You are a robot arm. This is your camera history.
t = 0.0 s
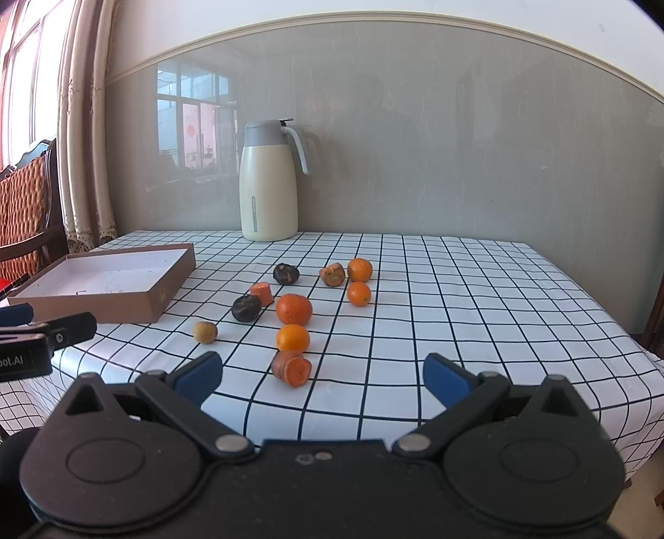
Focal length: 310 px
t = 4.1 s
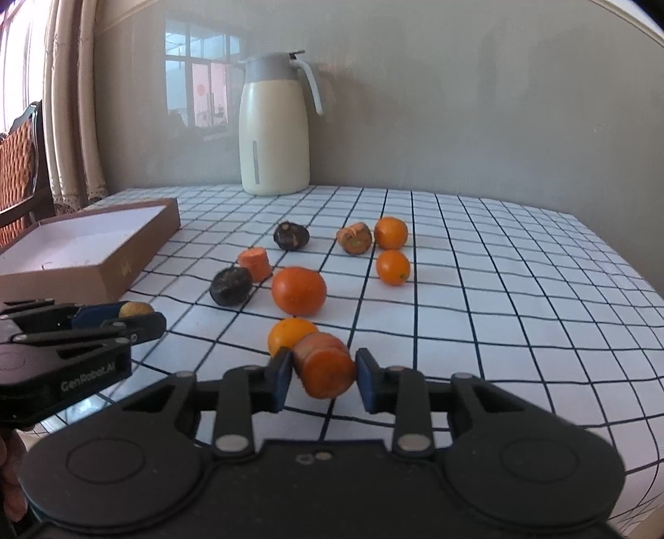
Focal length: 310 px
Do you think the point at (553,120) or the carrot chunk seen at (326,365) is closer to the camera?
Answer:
The carrot chunk seen at (326,365).
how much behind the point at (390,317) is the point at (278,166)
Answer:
27.4 cm.
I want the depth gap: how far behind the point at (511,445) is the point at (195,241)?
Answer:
33.2 cm.
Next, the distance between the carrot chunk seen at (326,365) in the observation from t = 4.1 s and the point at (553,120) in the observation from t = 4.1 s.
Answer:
66.3 cm.
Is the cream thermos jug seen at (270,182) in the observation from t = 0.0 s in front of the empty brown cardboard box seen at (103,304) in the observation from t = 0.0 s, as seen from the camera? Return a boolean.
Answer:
False
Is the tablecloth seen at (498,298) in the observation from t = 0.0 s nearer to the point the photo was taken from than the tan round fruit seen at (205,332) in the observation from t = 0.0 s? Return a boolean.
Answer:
False
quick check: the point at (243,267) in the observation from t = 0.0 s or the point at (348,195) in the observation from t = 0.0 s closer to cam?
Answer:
The point at (243,267) in the observation from t = 0.0 s.
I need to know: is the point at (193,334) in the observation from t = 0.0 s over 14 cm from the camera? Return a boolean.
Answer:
True
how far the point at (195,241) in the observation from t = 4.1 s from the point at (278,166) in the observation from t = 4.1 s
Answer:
21.9 cm.
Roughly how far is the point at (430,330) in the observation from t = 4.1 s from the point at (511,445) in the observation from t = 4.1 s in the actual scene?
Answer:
17.9 cm.
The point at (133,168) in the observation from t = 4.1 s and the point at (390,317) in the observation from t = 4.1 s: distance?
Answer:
83.0 cm.
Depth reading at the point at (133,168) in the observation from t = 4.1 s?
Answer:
70.6 cm.
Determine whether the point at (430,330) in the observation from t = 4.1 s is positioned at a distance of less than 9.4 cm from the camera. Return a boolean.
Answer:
False
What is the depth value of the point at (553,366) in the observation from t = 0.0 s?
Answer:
25.6 cm.
